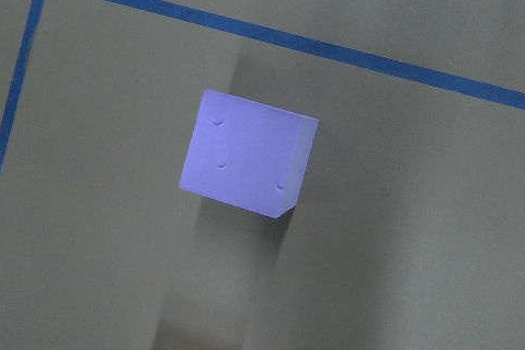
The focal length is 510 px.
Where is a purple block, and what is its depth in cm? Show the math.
Pixel: (250, 148)
Edge pixels: (234, 204), (261, 105)
Apparent size = √((261 − 234)² + (204 − 105)²) = 103 px
Actual size ≈ 5.9 cm
Depth = focal length × actual size ÷ apparent size = 510 × 5.9 ÷ 103 = 29.2 cm
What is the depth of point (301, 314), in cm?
34.6
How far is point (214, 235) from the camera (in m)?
0.36
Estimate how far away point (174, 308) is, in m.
0.36
